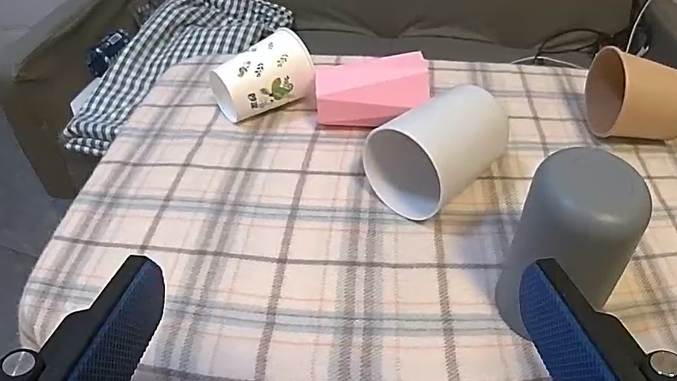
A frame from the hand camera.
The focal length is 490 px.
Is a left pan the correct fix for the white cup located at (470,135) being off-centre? no
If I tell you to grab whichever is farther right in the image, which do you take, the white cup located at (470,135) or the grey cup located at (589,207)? the grey cup
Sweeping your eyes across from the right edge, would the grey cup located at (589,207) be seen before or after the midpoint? before
